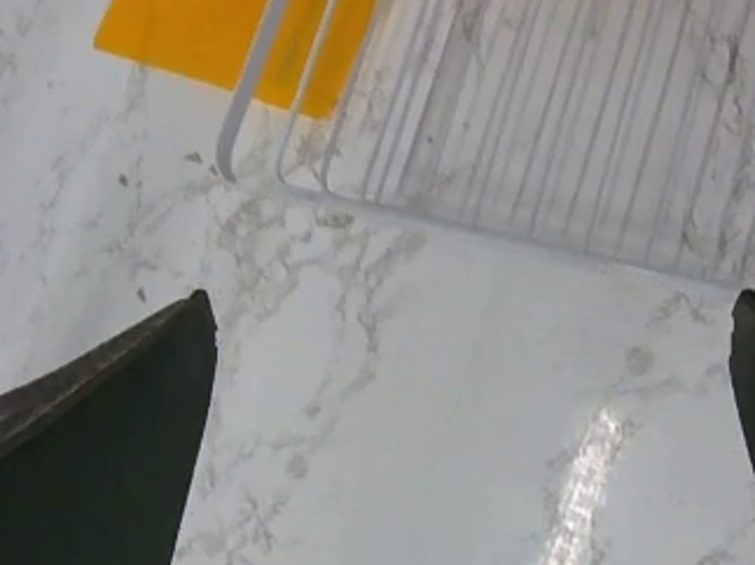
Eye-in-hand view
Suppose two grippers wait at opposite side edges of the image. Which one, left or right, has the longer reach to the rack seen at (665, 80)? left
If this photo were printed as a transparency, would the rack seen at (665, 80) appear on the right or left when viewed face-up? right
